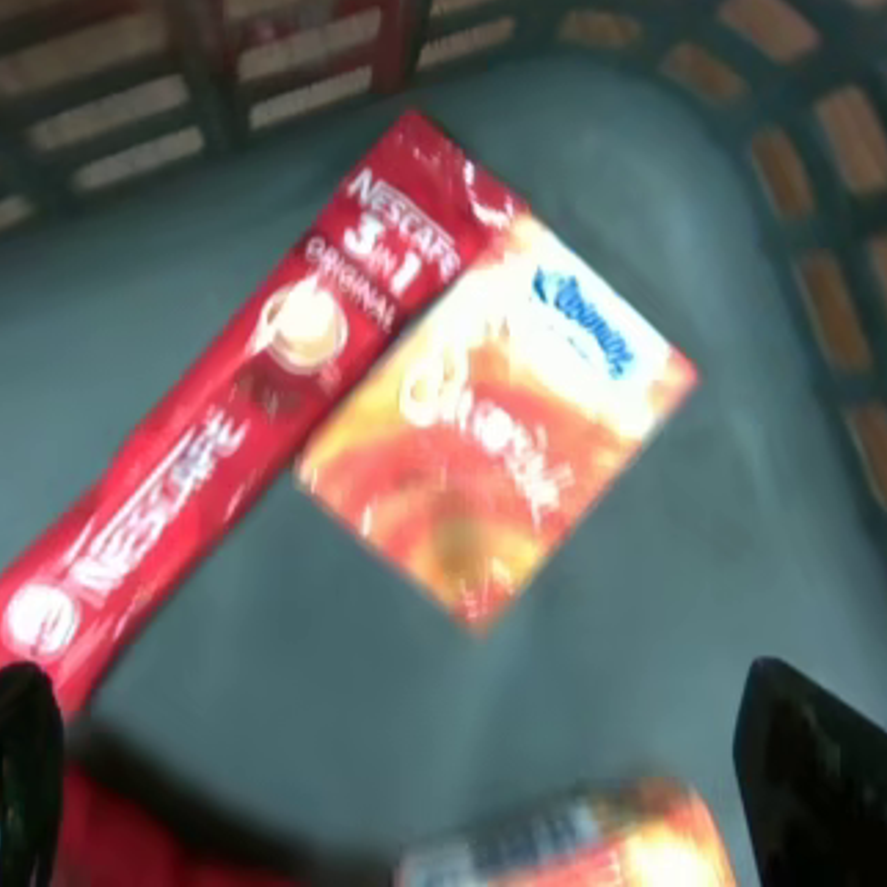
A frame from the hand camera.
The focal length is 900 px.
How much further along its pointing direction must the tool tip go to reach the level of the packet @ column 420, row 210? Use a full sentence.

Along where the gripper points, the separation between its tips and the packet @ column 420, row 210 is 12.5 cm.

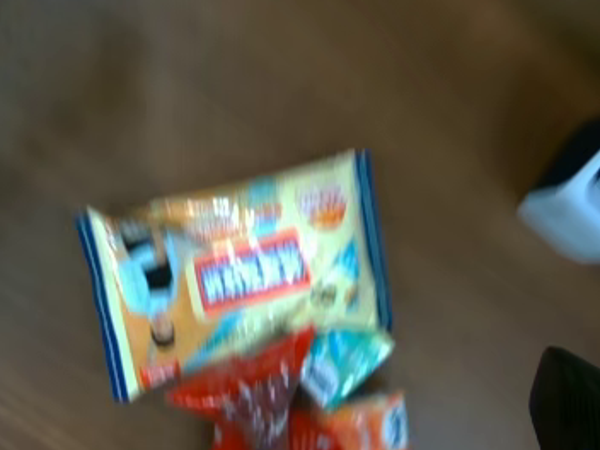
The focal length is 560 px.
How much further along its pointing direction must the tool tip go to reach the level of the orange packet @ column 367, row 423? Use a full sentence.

Along where the gripper points, the separation between its tips and the orange packet @ column 367, row 423 is 23.7 cm.

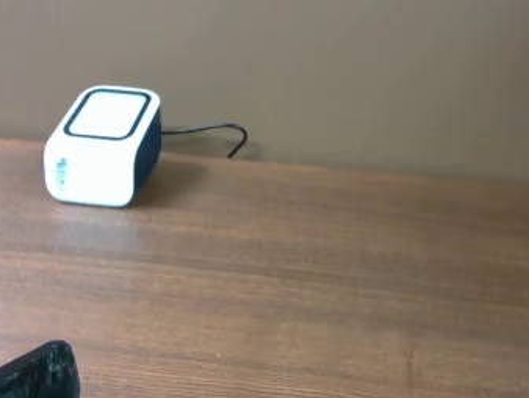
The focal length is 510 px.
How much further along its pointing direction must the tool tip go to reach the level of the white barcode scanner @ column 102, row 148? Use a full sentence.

Along where the gripper points, the separation between its tips and the white barcode scanner @ column 102, row 148 is 38.2 cm.

